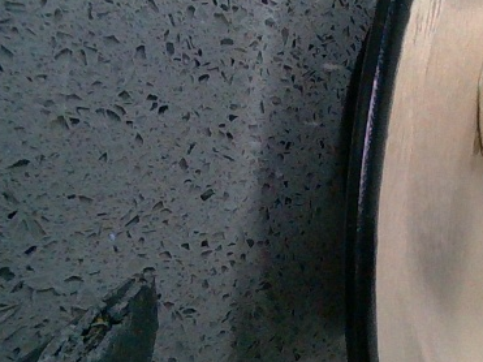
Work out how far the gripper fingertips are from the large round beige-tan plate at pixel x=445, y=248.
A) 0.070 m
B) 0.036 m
A

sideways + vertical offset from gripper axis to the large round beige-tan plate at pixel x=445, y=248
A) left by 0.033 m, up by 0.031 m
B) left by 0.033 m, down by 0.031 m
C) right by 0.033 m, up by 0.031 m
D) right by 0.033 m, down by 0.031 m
D

